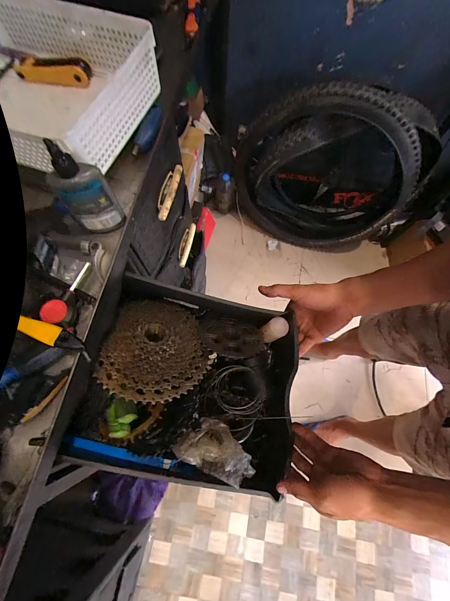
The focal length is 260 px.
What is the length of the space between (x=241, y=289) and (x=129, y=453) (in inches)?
37.41

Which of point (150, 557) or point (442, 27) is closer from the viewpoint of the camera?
point (442, 27)

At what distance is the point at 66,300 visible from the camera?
1.080 ft

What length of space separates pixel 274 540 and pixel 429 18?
1.786 m

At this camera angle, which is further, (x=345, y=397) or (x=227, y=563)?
(x=345, y=397)

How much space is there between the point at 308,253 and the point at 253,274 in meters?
0.311

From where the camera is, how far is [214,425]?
1.273 feet

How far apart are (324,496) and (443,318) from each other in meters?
0.399

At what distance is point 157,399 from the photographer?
15.26 inches

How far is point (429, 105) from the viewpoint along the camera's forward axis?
0.912 m

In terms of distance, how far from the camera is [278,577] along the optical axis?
0.939 meters

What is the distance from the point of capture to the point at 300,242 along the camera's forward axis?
1352 millimetres

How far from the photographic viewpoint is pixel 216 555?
954 mm

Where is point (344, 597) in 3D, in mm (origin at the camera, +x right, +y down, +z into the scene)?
(416, 1029, 915)

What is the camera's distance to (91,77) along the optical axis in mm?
463

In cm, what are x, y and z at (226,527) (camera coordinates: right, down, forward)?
(0.5, 84.2, 97.9)

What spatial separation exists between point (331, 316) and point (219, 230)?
1041mm

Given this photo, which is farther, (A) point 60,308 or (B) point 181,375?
(B) point 181,375

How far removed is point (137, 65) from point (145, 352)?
0.410m

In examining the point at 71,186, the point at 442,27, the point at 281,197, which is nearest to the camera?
the point at 71,186

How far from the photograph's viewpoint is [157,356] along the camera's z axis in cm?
40.6

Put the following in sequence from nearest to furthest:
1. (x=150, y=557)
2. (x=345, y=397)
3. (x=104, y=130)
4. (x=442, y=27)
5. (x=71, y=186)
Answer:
(x=71, y=186)
(x=104, y=130)
(x=442, y=27)
(x=150, y=557)
(x=345, y=397)

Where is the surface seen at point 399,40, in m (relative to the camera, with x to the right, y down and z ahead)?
(0.572, -0.853, 0.866)
